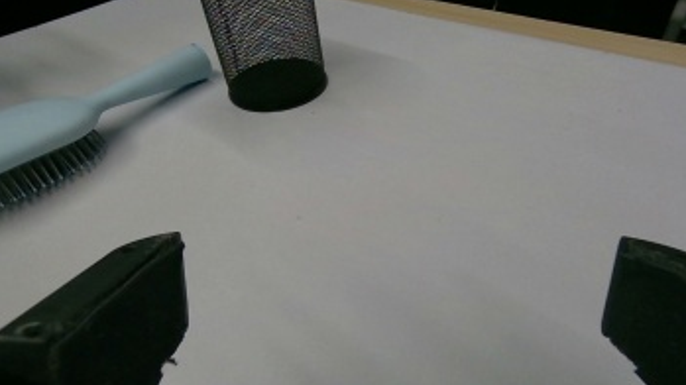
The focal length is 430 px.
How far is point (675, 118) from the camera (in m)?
0.272
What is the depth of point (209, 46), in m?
0.435
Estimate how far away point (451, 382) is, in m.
0.168
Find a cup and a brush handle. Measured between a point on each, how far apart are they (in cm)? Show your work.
Cup: pixel (260, 14), depth ~ 28.4 cm
Brush handle: pixel (181, 69), depth ~ 35.6 cm
Gap in the image plane ~ 8.2 cm
Depth gap = 35.6 - 28.4 = 7.2 cm
Distance = sqrt(gap in the image plane**2 + depth gap**2) = sqrt(8.2**2 + 7.2**2) = 10.9 cm
